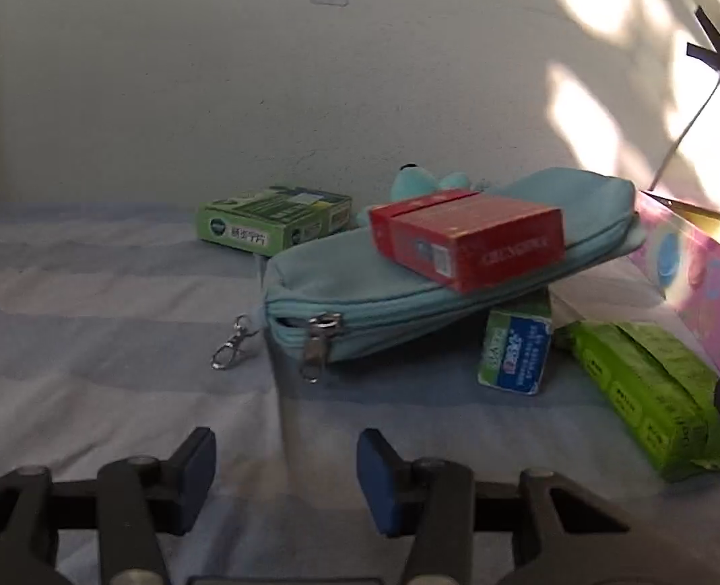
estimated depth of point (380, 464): 11.6 cm.
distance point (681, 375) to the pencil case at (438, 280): 13.6 cm.
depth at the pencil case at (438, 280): 22.9 cm.
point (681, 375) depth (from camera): 21.4 cm.
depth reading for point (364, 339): 23.2 cm.
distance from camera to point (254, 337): 28.5 cm.
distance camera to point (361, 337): 23.2 cm.
